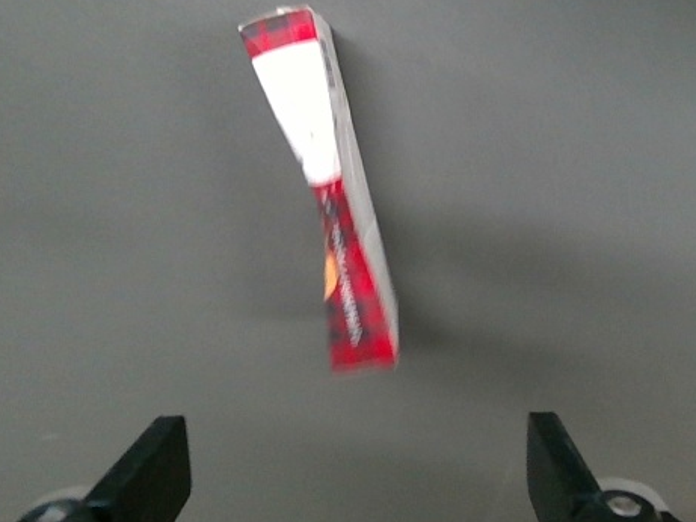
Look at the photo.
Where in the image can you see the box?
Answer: [320, 187]
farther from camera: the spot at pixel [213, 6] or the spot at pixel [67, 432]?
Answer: The spot at pixel [67, 432].
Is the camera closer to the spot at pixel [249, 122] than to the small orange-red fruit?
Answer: Not in this picture.
